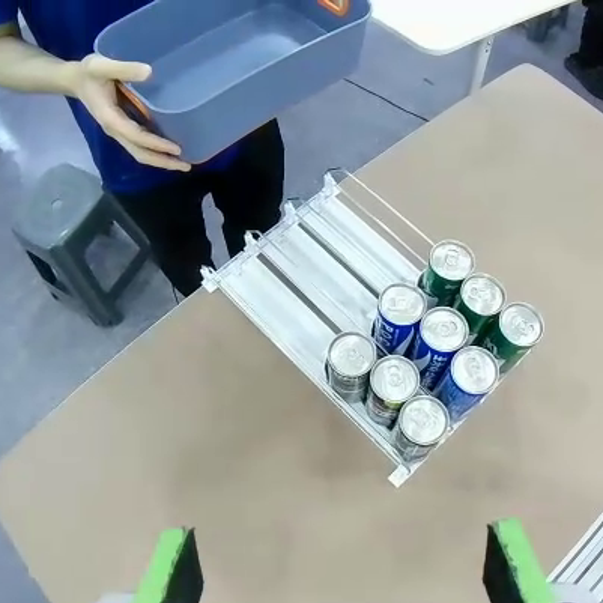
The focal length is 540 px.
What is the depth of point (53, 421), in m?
0.665
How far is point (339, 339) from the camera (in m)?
0.577
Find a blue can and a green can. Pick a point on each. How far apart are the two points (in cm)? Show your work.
Blue can: at (399, 301), depth ≈ 57.3 cm
Green can: at (513, 337), depth ≈ 55.8 cm
Gap in the image plane ≈ 12.8 cm
Depth gap = 57.3 − 55.8 = 1.5 cm
Straight-line distance = √(gap in the image plane² + depth gap²) = √(12.8² + 1.5²) = 12.9 cm
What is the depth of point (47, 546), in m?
0.611
